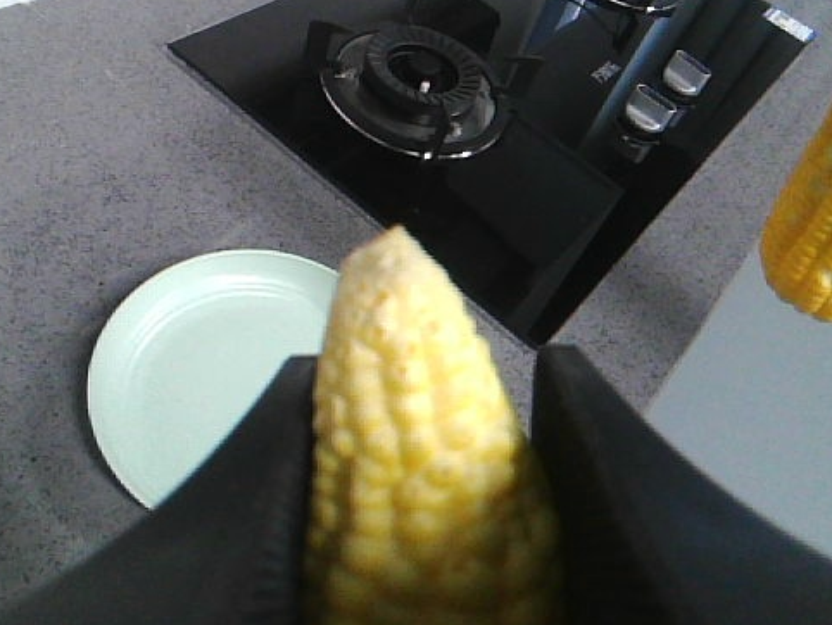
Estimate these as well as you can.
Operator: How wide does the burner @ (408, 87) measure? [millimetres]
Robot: 162 millimetres
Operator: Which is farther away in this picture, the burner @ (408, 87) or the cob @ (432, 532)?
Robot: the burner
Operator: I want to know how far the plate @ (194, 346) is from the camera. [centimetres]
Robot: 53.7 centimetres
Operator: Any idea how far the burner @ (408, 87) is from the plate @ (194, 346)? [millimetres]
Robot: 308 millimetres
